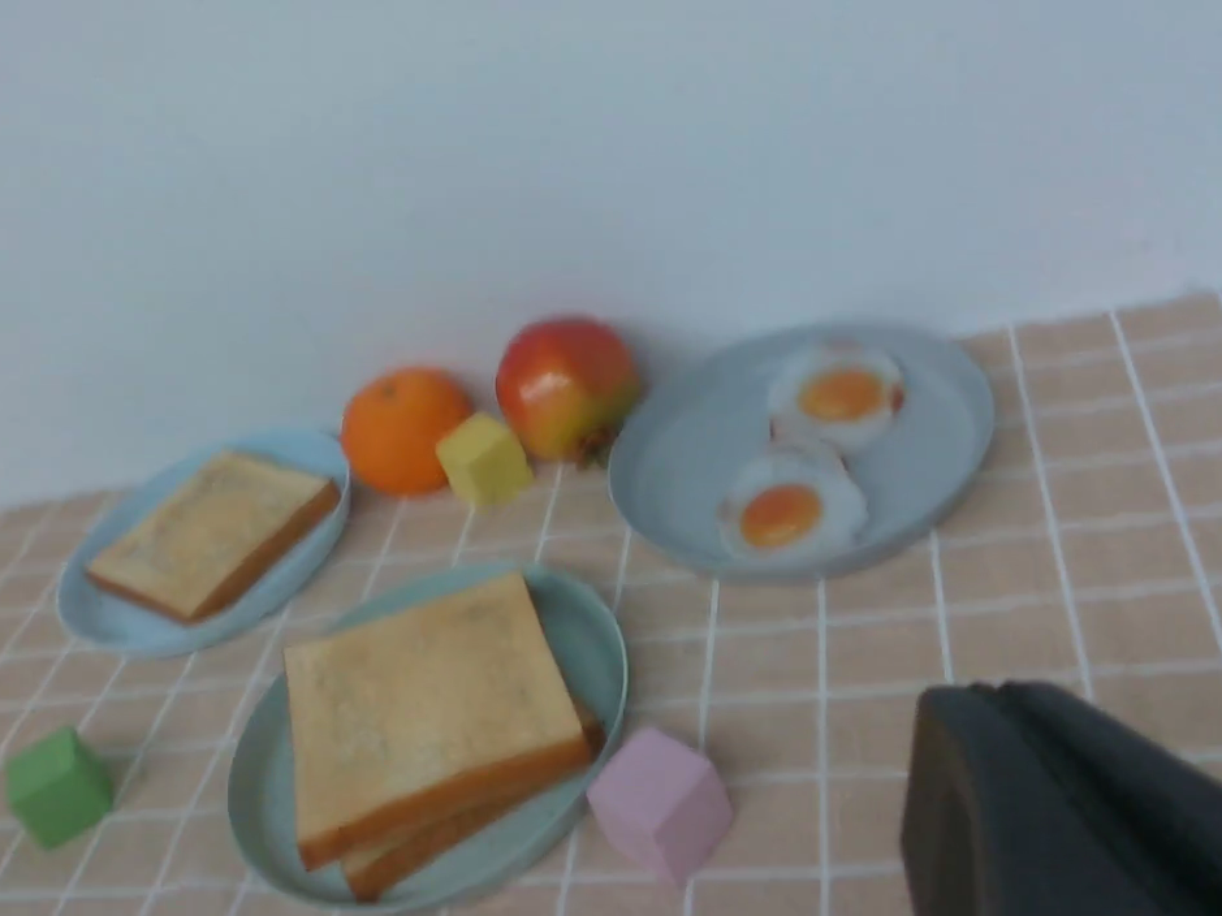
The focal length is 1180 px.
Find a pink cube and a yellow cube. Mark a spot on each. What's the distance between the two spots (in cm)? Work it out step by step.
Pink cube: pixel (657, 795), depth: about 42.6 cm
Yellow cube: pixel (483, 459), depth: about 64.9 cm
Difference across the image: about 14.5 cm
Depth difference = 64.9 - 42.6 = 22.3 cm
Distance = sqrt(difference across the image^2 + depth difference^2) = sqrt(14.5^2 + 22.3^2) = 26.6 cm
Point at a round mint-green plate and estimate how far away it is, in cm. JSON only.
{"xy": [513, 843], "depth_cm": 47.4}
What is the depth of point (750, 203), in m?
0.599
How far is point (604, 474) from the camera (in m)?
0.653
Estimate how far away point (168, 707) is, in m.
0.629
